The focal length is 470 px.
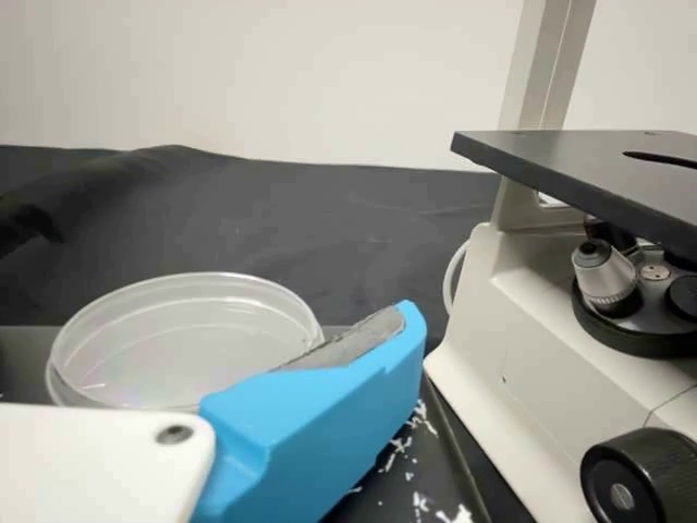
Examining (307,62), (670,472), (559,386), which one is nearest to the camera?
(670,472)

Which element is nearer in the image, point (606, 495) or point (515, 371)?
point (606, 495)

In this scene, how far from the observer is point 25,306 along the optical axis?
427 mm

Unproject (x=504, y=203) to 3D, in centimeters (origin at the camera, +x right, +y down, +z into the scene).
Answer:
(9.6, -3.5, 28.3)

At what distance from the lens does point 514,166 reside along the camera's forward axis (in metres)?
0.22

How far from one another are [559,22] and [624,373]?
0.659ft

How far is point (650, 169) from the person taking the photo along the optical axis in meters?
0.21

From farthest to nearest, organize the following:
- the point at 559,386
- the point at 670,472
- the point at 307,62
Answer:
1. the point at 307,62
2. the point at 559,386
3. the point at 670,472

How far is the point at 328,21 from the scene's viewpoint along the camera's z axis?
73.5 cm

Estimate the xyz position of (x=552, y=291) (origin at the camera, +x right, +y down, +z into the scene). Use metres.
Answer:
(0.118, 0.016, 0.270)

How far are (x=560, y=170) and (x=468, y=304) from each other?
0.13m

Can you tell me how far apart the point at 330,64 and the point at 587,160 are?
0.63 metres

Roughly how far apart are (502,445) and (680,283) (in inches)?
5.03

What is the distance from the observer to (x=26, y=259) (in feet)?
1.60

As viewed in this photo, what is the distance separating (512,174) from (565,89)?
0.392 feet

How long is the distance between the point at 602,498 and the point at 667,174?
0.14m

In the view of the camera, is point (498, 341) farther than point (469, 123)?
No

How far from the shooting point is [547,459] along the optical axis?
0.25 metres

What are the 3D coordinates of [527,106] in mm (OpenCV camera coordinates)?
(115, -97, 298)

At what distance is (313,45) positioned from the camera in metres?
0.76

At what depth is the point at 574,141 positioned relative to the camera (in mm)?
260

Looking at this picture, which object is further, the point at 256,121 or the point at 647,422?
the point at 256,121

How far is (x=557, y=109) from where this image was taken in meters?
0.30
